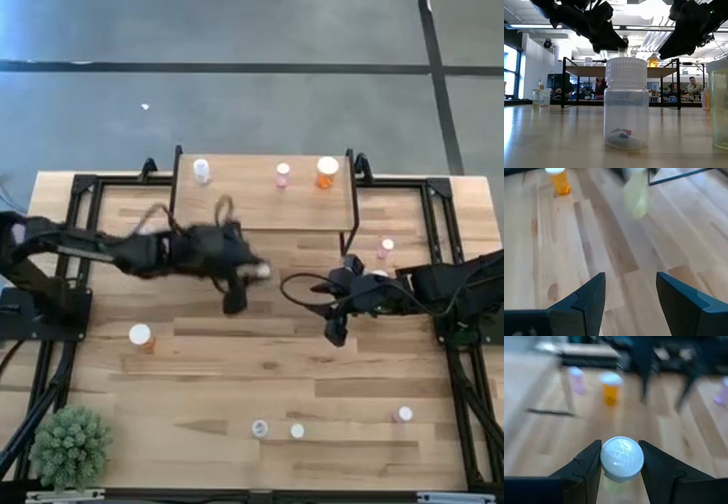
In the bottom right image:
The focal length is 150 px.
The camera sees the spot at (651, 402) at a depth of 0.406 m.
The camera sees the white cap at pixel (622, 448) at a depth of 0.090 m.
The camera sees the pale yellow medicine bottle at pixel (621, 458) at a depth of 0.086 m.
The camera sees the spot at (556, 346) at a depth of 0.593 m.
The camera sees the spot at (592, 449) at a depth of 0.086 m.
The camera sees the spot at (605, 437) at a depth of 0.322 m.
